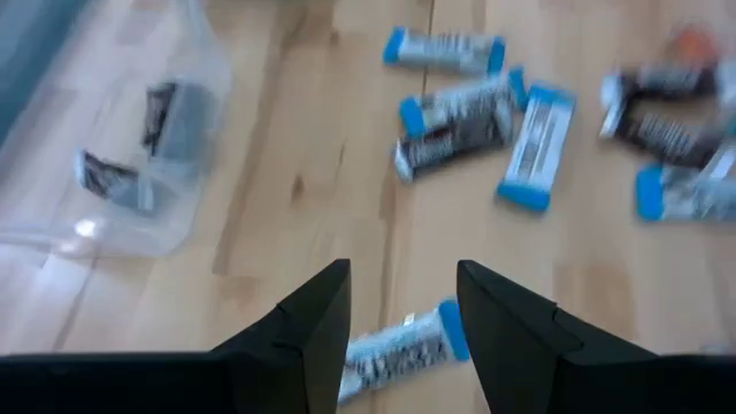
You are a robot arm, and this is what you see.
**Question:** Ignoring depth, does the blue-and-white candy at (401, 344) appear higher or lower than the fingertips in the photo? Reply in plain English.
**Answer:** In the photo, the blue-and-white candy at (401, 344) appears lower than the fingertips.

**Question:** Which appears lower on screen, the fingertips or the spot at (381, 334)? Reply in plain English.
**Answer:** The spot at (381, 334) is lower in the picture.

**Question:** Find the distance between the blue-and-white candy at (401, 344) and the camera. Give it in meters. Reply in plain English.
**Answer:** In camera coordinates, the blue-and-white candy at (401, 344) has a depth of 0.209 m.

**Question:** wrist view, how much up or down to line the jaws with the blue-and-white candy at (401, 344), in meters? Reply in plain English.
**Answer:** In the eye-in-hand camera, the up/down gap between the gripper's aim and the blue-and-white candy at (401, 344) is 0.087 m down.

